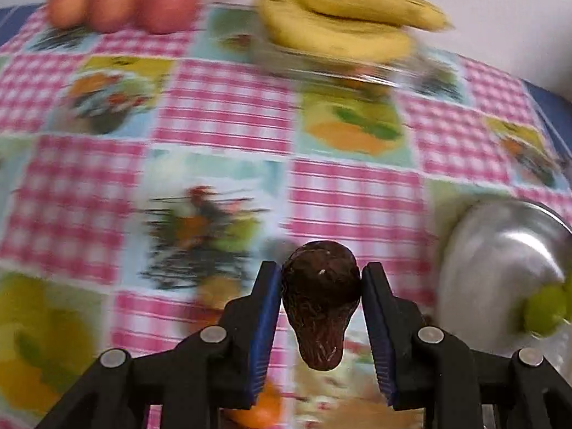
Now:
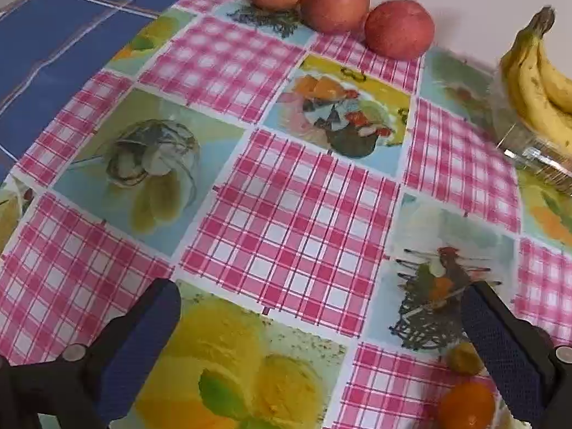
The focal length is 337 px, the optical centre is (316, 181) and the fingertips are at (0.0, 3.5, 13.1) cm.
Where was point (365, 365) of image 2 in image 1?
[122, 309]
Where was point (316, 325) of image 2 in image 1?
[83, 280]
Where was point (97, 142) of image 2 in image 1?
out of view
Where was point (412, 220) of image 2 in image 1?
[160, 171]
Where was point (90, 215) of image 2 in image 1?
out of view
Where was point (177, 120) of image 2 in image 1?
out of view
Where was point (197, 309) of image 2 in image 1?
[7, 285]
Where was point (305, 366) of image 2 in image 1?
[78, 315]
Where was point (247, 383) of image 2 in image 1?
[41, 336]
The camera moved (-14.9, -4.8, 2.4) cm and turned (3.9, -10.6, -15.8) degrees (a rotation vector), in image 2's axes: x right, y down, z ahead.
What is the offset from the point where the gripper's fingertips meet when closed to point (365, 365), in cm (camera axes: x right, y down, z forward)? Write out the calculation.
Same point in image 1: (122, 309)
Lens distortion: too large to triangulate
Depth ≈ 18.9 cm
Right of the camera ≈ 3.1 cm
Down from the camera ≈ 11.6 cm
From the fingertips = (right, down, depth) − fingertips = (3.1, 11.6, 18.9) − (0.0, 3.5, 13.1) = (3.1, 8.1, 5.8) cm
Is that point where the fingertips would close? no
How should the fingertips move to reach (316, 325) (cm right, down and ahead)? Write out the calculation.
Same point in image 1: (83, 280)
Lens distortion: too large to triangulate
Depth ≈ 19.6 cm
Right of the camera ≈ 0.0 cm
Down from the camera ≈ 8.9 cm
From the fingertips = (right, down, depth) − fingertips = (0.0, 8.9, 19.6) − (0.0, 3.5, 13.1) = (0.0, 5.4, 6.5) cm
Is that point where the fingertips would close? no
